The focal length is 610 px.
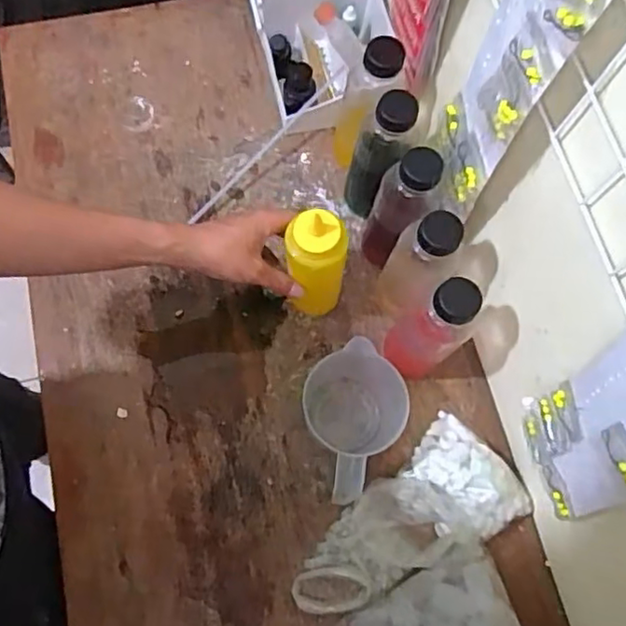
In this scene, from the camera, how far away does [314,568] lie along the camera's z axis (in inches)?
24.99

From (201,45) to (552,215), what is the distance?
0.553m

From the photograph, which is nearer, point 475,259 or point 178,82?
point 475,259

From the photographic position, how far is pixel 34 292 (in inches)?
27.99

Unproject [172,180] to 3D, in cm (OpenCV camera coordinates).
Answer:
(-17.9, -16.8, 77.0)

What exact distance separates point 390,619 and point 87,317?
0.463 meters

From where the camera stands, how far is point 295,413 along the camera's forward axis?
0.689 m

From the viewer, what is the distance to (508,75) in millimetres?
465

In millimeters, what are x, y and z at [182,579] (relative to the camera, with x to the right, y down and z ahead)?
(-136, 278, 631)

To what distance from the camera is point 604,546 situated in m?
0.566

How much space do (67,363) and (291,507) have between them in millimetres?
302

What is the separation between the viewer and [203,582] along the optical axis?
0.632 m

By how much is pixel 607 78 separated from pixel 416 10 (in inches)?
10.49

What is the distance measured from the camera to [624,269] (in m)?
0.439

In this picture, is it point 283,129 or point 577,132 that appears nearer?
point 577,132

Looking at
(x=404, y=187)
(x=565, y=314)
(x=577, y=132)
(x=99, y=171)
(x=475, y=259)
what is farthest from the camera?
(x=99, y=171)

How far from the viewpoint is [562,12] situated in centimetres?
38.7

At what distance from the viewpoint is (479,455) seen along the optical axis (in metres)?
0.658

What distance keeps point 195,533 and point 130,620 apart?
0.344 ft

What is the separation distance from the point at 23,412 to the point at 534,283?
0.579 metres

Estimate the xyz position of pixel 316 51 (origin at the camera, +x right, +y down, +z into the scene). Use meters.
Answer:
(0.005, -0.361, 0.847)

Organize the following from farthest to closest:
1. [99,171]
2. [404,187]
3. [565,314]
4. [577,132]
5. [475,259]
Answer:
[99,171] → [475,259] → [404,187] → [565,314] → [577,132]

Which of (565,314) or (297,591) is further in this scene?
(297,591)
